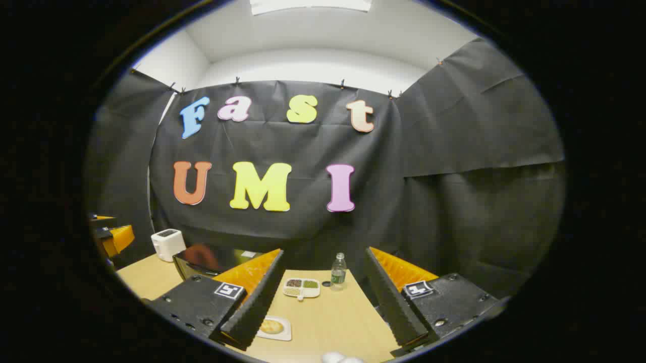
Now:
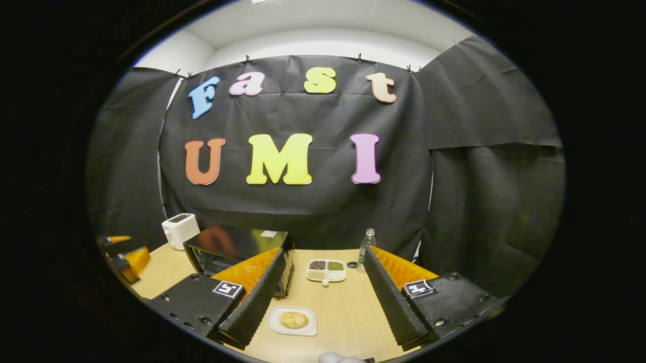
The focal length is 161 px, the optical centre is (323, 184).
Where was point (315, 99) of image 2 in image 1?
[296, 128]
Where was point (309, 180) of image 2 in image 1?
[287, 208]
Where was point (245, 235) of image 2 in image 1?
[227, 254]
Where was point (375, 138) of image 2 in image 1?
[350, 168]
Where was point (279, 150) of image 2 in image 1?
[261, 178]
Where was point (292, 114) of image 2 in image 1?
[274, 143]
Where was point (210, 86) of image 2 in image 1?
[200, 107]
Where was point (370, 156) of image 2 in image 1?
[344, 186]
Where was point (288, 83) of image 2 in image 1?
[272, 111]
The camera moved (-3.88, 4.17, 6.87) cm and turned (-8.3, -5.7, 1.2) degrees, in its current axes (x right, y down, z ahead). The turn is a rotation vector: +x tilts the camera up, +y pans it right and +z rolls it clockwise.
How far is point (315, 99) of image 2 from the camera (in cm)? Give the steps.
Same point in image 1: (296, 128)
Lens distortion: too large to triangulate
Depth by eye: about 79.7 cm
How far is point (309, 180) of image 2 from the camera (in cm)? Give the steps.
Same point in image 1: (287, 208)
Lens distortion: small
With the camera's turn undone = (287, 208) rotated by (8.3, 5.7, -1.2) degrees = (304, 185)
Shift in x = 304 - 309 = -5 px, too small to triangulate
Depth by eye: about 83.2 cm
